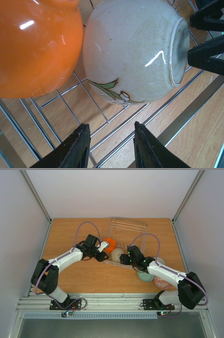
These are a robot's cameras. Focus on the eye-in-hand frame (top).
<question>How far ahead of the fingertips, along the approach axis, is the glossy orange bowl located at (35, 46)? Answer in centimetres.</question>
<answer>0.6</answer>
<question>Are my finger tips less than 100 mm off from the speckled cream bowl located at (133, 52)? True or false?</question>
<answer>True</answer>
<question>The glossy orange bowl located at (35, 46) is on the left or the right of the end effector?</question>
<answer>left</answer>
